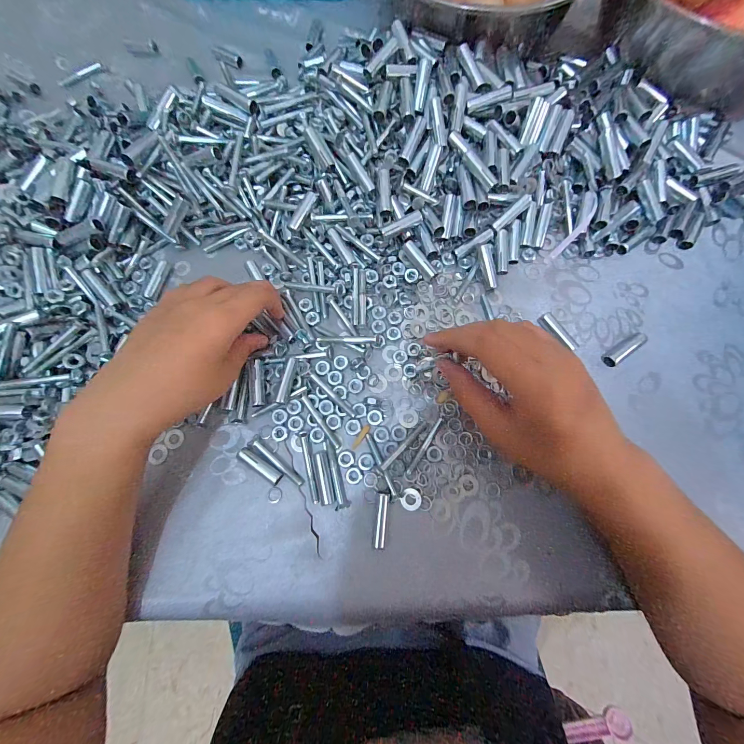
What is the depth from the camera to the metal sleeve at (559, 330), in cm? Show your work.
Edges: (541, 315), (575, 350)
Physical size parallel to the image plane ≈ 4.3 cm
Size in pixels = √((575 - 541)² + (350 - 315)²) = 49 px
Focal length ≈ 320 px
Distance from the camera = focal length · physical size / size in pixels = 320 · 4.3 / 49 = 28.1 cm
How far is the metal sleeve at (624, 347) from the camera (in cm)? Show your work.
Edges: (604, 364), (644, 334)
Physical size parallel to the image plane ≈ 4.3 cm
Size in pixels = √((644 - 604)² + (364 - 334)²) = 50 px
Distance from the camera = focal length · physical size / size in pixels = 320 · 4.3 / 50 = 27.5 cm
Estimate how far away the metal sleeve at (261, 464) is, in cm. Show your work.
Edges: (239, 450), (279, 481)
Physical size parallel to the image plane ≈ 4.1 cm
Size in pixels = √((279 - 239)² + (481 - 450)²) = 51 px
Distance from the camera = focal length · physical size / size in pixels = 320 · 4.1 / 51 = 25.7 cm
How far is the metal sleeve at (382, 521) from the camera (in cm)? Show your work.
Edges: (384, 492), (378, 550)
Physical size parallel to the image plane ≈ 4.4 cm
Size in pixels = √((384 - 378)² + (550 - 492)²) = 58 px
Distance from the camera = focal length · physical size / size in pixels = 320 · 4.4 / 58 = 24.3 cm
